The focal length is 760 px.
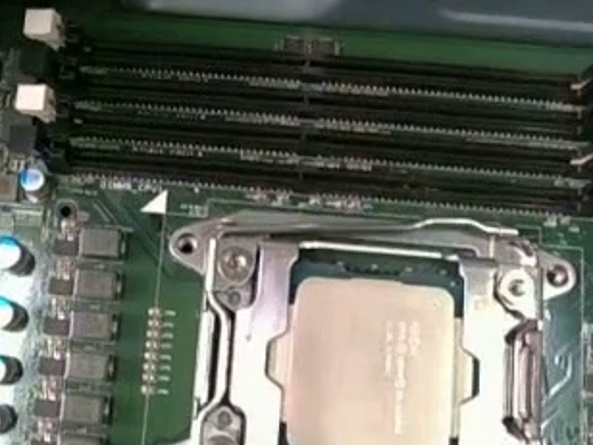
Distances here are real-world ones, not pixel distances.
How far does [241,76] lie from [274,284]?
57 millimetres

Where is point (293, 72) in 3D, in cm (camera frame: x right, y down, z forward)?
(-0.1, -3.9, 20.3)

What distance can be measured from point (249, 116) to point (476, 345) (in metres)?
0.081

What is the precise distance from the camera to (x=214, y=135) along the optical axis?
0.199 m

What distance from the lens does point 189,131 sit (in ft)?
0.652

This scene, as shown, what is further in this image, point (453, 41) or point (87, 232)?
point (453, 41)

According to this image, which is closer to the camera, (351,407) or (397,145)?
(351,407)

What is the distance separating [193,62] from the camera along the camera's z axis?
0.201 meters

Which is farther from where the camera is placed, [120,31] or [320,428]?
[120,31]

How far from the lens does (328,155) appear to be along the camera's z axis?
20.2 centimetres

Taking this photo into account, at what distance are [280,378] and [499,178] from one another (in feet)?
0.253

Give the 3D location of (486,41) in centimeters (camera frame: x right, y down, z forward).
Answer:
(5.0, -4.8, 21.5)

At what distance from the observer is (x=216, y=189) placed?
198mm

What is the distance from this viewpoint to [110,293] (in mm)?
182

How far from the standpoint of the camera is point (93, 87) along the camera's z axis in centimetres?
19.4

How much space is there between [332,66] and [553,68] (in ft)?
0.193

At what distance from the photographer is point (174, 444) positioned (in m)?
0.183

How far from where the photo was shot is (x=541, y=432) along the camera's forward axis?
19.5cm

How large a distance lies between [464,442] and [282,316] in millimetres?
52

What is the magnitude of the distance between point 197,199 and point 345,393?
6.1 cm

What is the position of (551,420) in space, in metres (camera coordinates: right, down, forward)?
(0.062, 0.049, 0.196)
